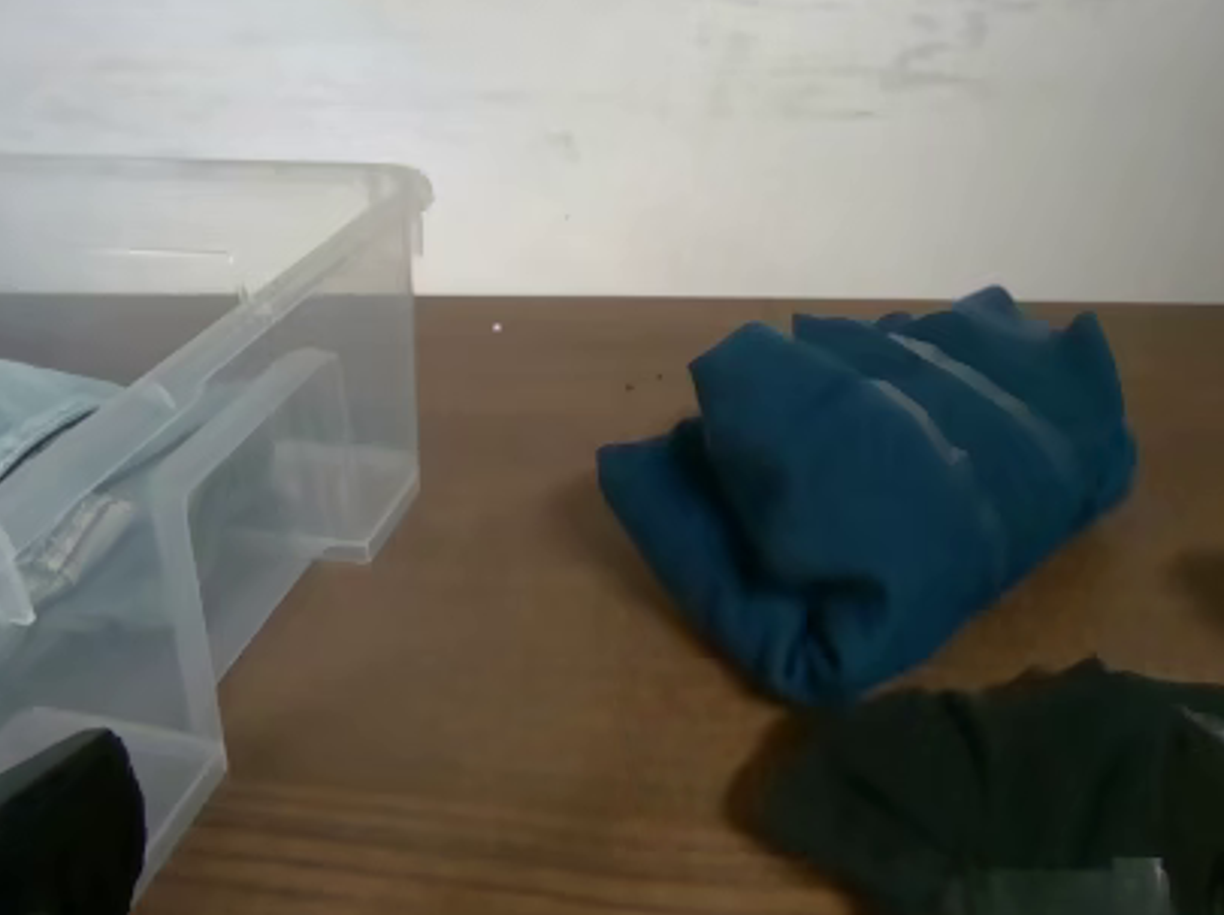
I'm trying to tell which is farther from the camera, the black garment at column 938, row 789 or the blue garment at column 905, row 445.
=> Farther: the blue garment
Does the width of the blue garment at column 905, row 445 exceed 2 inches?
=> Yes.
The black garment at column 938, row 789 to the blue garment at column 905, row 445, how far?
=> Estimated: 10.2 centimeters.
